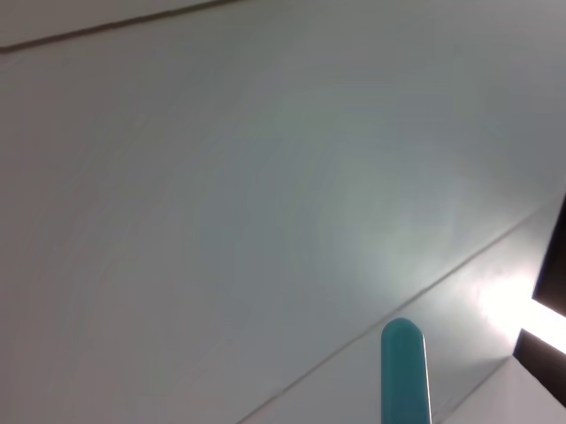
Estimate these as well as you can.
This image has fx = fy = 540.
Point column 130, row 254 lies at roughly 37.2 centimetres from the camera.
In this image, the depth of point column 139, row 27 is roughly 31.2 centimetres.
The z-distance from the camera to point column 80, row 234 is 34.2 centimetres.
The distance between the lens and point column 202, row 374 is 47.3 centimetres.
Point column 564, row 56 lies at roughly 66.1 centimetres from the camera.
